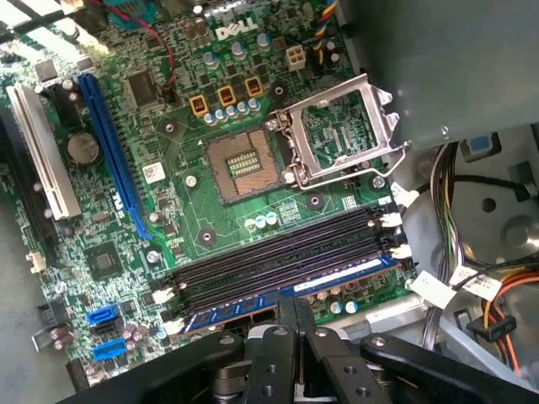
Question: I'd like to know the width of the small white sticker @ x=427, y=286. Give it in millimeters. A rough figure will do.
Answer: 13

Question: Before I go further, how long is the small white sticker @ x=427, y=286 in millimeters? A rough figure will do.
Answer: 24

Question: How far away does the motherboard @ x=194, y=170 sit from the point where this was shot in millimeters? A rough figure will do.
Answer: 219

